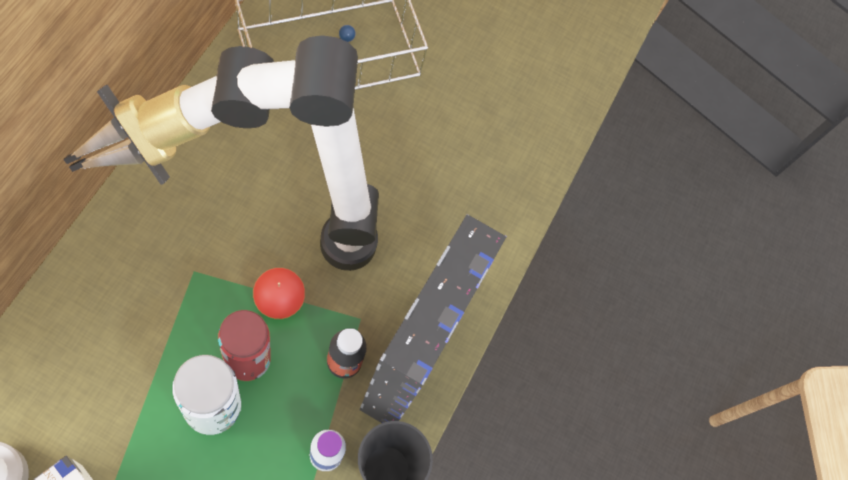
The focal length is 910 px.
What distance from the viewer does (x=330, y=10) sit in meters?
1.429

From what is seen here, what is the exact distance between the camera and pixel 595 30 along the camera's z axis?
149.5 cm

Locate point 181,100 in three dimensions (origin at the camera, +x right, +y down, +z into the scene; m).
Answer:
(-0.266, -0.153, 0.994)

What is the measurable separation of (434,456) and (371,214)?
1.120 metres

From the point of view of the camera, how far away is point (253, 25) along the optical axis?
4.587 feet

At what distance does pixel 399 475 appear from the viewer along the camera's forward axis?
3.886 ft

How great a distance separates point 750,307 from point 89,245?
177.4 cm

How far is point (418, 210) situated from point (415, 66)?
0.243 metres

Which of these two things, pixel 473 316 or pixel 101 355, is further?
pixel 473 316

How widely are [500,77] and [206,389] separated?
2.254ft

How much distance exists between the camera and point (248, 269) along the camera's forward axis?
1261 millimetres

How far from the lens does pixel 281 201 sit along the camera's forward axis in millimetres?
1305

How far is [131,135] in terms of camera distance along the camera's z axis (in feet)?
3.394

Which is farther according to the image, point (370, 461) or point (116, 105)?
point (370, 461)

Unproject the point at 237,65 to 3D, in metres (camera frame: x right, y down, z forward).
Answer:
(-0.197, -0.185, 0.959)

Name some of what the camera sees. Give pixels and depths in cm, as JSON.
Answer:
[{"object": "bottle", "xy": [346, 353], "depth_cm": 113.4}]

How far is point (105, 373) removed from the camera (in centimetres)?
118.1

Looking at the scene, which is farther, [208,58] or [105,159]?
[208,58]
